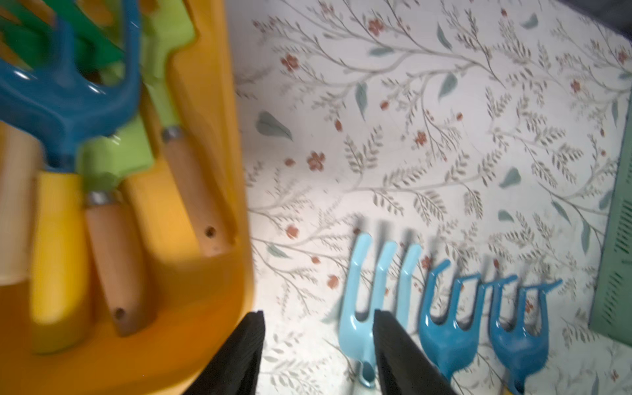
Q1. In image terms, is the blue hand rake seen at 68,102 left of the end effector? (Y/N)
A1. Y

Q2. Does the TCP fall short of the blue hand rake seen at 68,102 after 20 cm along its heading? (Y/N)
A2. N

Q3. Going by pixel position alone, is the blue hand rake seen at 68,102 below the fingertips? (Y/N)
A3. N

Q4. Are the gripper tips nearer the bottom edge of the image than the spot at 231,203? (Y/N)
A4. Y

